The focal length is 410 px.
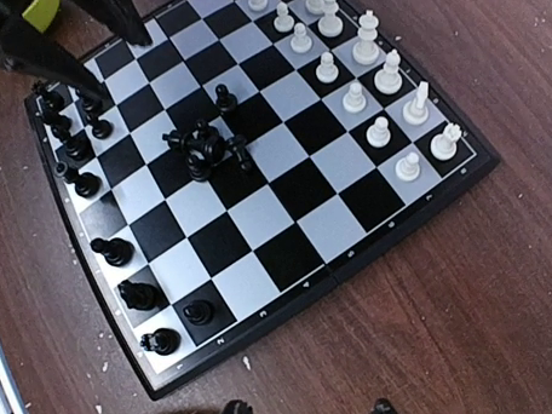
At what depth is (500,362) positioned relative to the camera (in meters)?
0.230

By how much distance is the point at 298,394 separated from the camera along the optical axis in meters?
0.243

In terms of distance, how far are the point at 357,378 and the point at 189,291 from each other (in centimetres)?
11.9

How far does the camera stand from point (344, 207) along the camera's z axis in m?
0.257

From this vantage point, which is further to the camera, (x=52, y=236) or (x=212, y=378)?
(x=52, y=236)

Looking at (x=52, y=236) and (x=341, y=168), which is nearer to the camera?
(x=341, y=168)

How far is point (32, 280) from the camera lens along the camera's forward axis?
0.938 ft

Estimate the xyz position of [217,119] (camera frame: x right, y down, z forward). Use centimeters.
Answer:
(-4.2, -6.2, 28.5)

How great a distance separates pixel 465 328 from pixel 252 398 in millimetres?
145

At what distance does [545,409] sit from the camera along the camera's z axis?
21.5cm

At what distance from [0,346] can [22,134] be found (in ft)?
0.614

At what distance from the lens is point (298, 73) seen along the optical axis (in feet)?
0.947

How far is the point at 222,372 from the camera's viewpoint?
252 millimetres

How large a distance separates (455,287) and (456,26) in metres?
0.220

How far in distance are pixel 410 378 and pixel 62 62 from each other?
0.276 m

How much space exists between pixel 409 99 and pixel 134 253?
0.709ft

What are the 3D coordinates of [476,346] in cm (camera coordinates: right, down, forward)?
(12.9, 9.2, 23.6)

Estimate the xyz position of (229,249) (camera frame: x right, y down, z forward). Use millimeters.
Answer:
(-29, 27, 258)

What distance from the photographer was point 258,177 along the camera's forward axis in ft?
0.881

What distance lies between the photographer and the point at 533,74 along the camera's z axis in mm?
285

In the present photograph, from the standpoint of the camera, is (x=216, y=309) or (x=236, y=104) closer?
(x=216, y=309)
